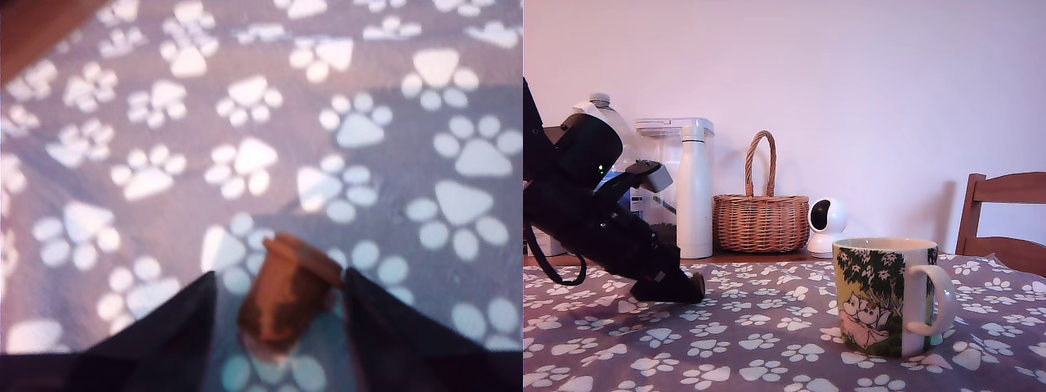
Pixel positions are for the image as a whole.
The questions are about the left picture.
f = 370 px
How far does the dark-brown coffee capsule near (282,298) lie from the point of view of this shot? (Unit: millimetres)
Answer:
About 117 mm.
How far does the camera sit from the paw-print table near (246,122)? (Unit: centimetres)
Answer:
It's about 18.3 cm away.
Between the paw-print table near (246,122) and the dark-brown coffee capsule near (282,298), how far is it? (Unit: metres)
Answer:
approx 0.096 m
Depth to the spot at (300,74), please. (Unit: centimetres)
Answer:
Approximately 19.0 cm.
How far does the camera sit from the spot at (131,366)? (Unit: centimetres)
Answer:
Around 7.2 cm.
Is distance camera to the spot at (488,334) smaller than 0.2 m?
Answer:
yes
